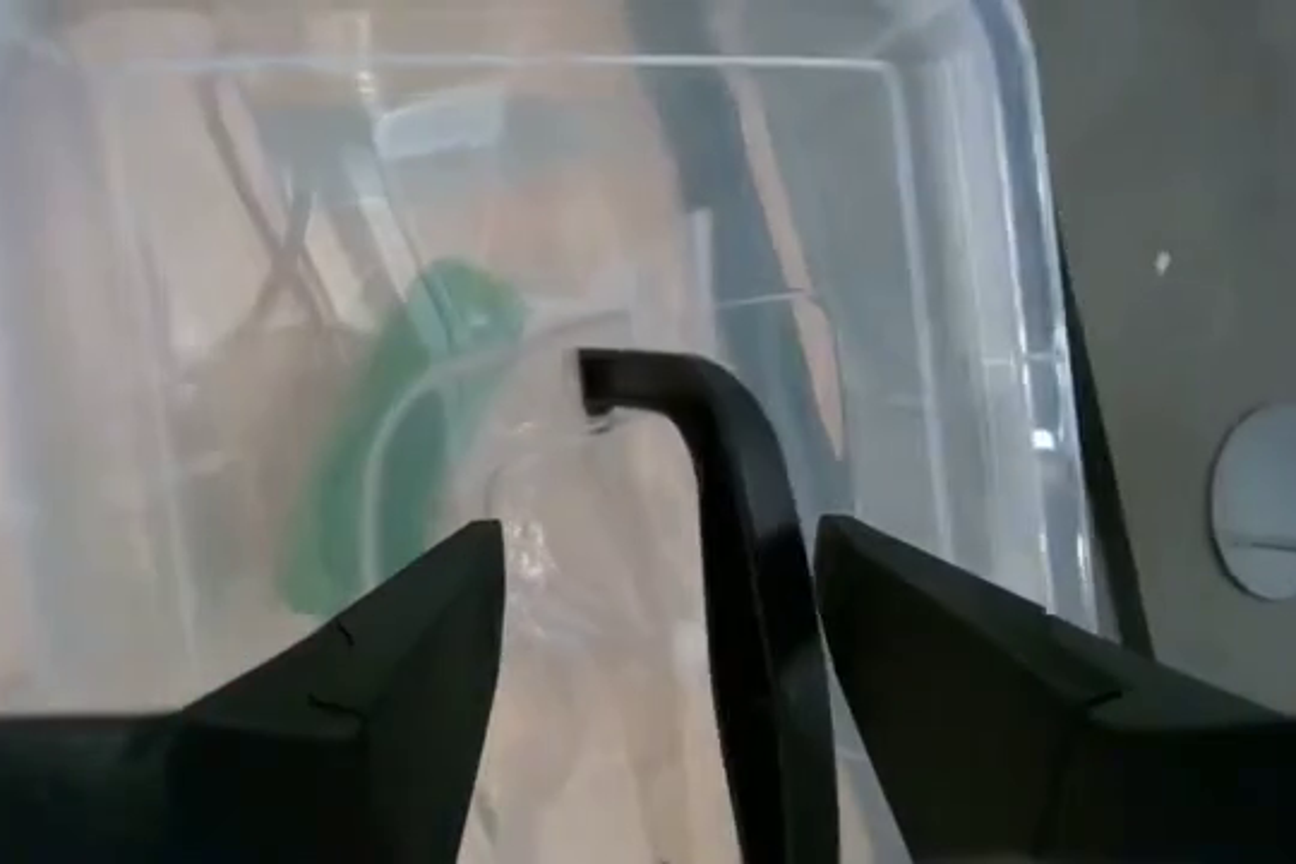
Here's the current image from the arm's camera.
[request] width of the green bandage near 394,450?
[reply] Something like 4.1 cm.
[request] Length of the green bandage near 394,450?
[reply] Approximately 13.1 cm.
